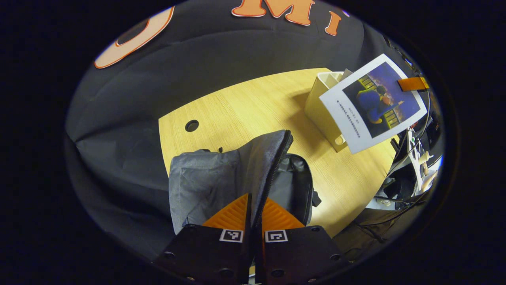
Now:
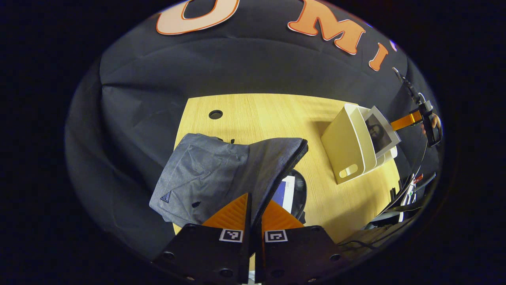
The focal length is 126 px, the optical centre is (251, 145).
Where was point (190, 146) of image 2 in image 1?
[182, 169]
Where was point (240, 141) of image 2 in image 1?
[228, 145]
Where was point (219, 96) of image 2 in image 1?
[187, 105]
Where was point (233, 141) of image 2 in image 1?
[221, 149]
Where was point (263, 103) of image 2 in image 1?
[234, 97]
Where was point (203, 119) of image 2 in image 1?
[182, 135]
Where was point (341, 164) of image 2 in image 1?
[333, 132]
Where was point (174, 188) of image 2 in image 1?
[189, 213]
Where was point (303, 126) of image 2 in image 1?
[282, 105]
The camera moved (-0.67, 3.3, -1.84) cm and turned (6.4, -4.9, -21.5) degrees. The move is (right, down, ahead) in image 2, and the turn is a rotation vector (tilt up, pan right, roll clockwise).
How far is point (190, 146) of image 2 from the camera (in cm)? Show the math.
Match in image 1: (182, 169)
Lens distortion: too large to triangulate
Depth: about 35.1 cm
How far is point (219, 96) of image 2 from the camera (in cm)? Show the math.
Match in image 1: (187, 105)
Lens distortion: too large to triangulate
Depth: about 54.5 cm
